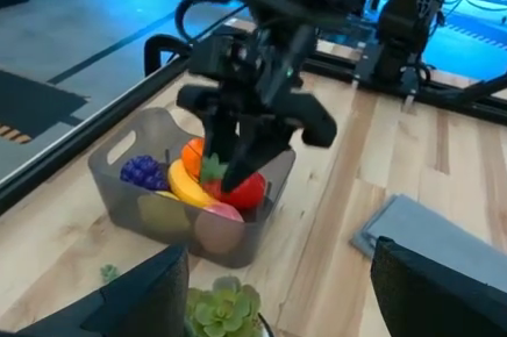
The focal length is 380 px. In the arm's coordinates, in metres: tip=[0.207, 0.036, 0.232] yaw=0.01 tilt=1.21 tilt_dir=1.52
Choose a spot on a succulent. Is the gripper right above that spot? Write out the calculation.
Succulent: pixel (225, 306)
Going straight down, the gripper lands: below the image
Error right in the image ≈ 0.000 m
Error up in the image ≈ 0.088 m
Image right, in the arm's axes = (cos(yaw), sin(yaw)) = (cos(0.01), sin(0.01)) = (1.000, 0.010)
Image up, in the arm's axes = (-sin(yaw), cos(yaw)) = (-0.010, 1.000)
Move = error right * image right + error up * image up = 0.000 * (1.000, 0.010) + 0.088 * (-0.010, 1.000) = (-0.001, 0.088) m
Target = tip + move = (0.207, 0.036) + (-0.001, 0.088) = (0.206, 0.124) m
Length of the move = sqrt((-0.001)^2 + 0.088^2) = 0.088 m
Lined up (within 0.02 m)? 0.088 >= 0.02, so no
